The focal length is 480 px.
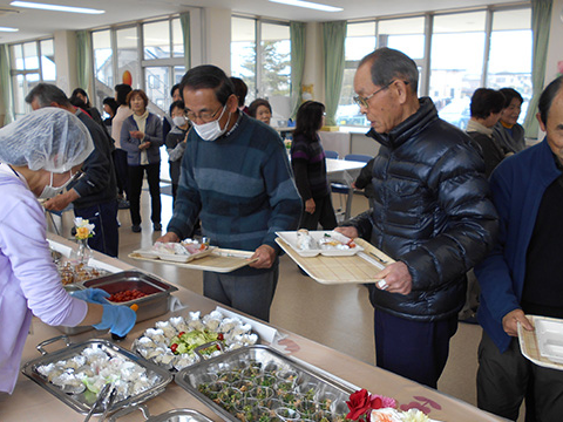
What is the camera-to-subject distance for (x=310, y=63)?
8631 millimetres

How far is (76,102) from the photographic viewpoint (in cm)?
554

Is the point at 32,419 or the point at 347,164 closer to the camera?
the point at 32,419

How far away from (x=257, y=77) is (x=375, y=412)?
8.08 metres

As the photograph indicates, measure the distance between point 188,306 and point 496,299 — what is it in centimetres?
102

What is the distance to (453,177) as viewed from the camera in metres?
1.26

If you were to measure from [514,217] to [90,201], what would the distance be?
89.7 inches

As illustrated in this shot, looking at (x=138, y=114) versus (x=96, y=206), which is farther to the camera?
(x=138, y=114)

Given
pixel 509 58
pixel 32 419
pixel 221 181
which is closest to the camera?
pixel 32 419

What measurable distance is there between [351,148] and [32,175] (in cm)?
727

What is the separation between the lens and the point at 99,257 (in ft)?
7.18

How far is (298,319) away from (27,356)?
1.98 metres

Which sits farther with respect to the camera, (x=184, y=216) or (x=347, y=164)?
(x=347, y=164)

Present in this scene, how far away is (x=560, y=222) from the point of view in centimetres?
134

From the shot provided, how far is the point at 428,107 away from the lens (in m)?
1.34

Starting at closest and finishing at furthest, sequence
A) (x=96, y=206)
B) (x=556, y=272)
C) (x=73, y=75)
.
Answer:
(x=556, y=272), (x=96, y=206), (x=73, y=75)

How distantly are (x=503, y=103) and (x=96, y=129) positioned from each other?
252 centimetres

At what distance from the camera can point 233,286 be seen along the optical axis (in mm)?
1823

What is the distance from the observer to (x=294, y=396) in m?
1.13

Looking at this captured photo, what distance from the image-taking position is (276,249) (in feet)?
5.69

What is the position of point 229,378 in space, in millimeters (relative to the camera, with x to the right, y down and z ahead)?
(-132, 425, 1212)

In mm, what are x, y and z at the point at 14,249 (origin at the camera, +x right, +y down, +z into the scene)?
(-547, 78, 988)

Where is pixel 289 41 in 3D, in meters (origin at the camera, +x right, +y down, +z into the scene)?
(0.14, -3.10, 8.69)
